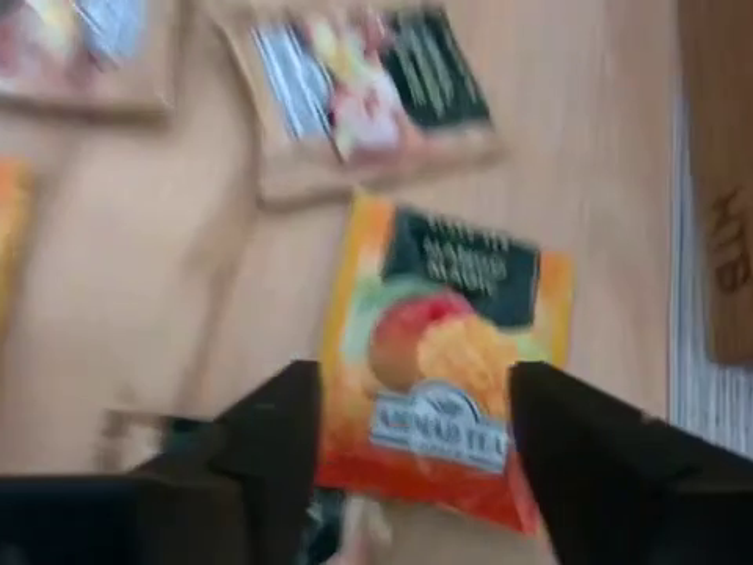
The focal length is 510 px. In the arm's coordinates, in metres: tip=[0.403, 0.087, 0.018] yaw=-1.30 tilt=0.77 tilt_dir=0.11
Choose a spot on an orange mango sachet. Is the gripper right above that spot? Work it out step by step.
Orange mango sachet: pixel (446, 382)
Going straight down, the gripper lands at: (401, 386)
Offset right in the picture ~ 0.011 m
Offset up in the picture ~ 0.001 m
Picture right, in the arm's axes = (cos(yaw), sin(yaw)) = (cos(-1.30), sin(-1.30)) = (0.267, -0.964)
Picture up, in the arm's axes = (-sin(yaw), cos(yaw)) = (0.964, 0.267)
Move = offset right * picture right + offset up * picture up = 0.011 * (0.267, -0.964) + 0.001 * (0.964, 0.267) = (0.004, -0.010) m
Target = tip + move = (0.403, 0.087) + (0.004, -0.010) = (0.407, 0.077) m
Distance to move = sqrt(0.004**2 + (-0.010)**2) = 0.011 m
Lined up (within 0.02 m)? 0.011 < 0.02, so yes
